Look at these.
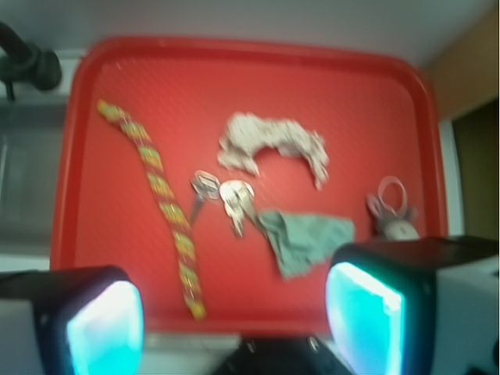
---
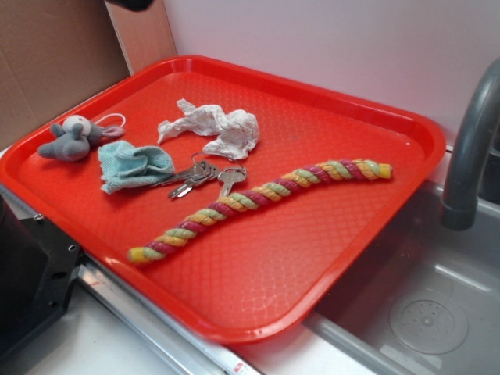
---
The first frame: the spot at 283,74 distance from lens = 0.283 meters
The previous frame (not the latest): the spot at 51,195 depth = 0.253 meters
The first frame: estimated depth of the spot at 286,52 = 0.275 meters
